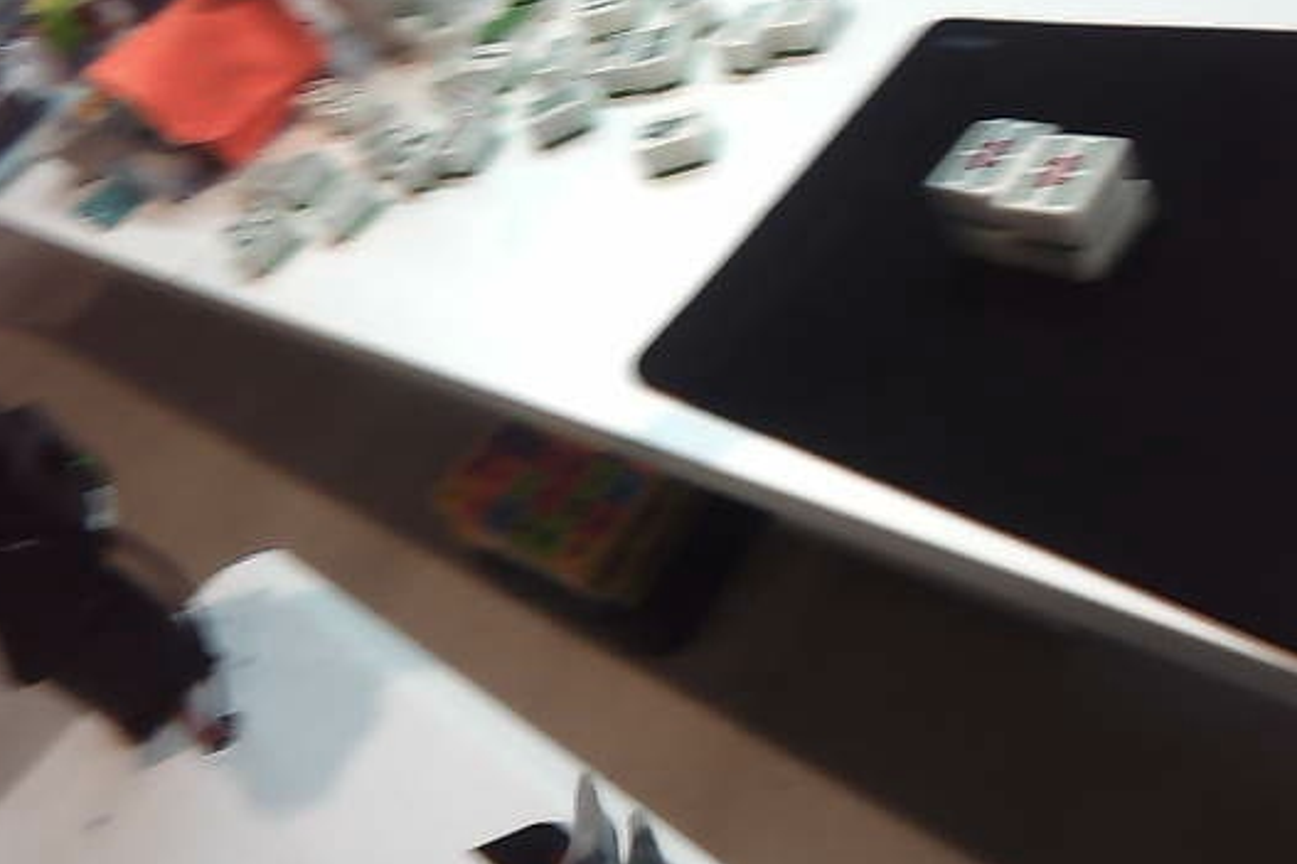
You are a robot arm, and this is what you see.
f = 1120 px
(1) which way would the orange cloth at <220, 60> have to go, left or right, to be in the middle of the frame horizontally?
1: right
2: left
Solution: 1: right
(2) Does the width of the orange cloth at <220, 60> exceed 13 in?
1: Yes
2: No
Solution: 2: No
